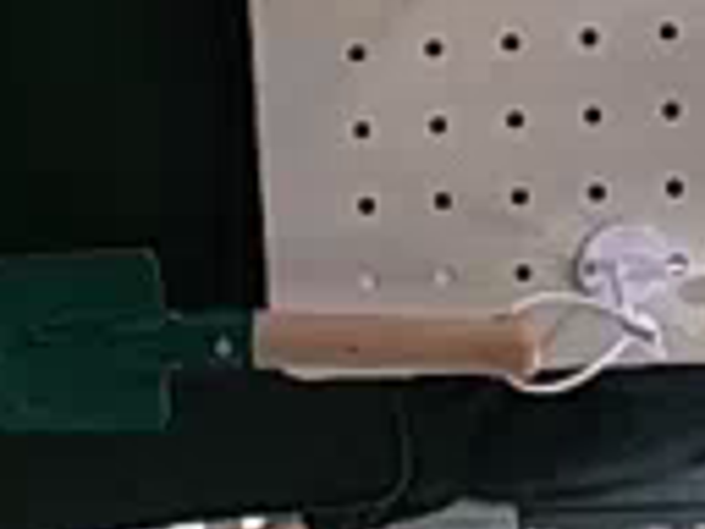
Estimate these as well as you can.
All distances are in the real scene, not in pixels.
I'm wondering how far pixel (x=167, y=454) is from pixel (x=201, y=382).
3.6 centimeters
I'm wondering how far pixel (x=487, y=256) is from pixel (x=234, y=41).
13.0 centimeters
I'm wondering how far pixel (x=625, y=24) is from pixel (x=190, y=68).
16.8 centimeters
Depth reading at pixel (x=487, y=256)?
45.6 centimeters
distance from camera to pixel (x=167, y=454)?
50.5 centimeters
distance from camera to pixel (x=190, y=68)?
47.1 centimeters
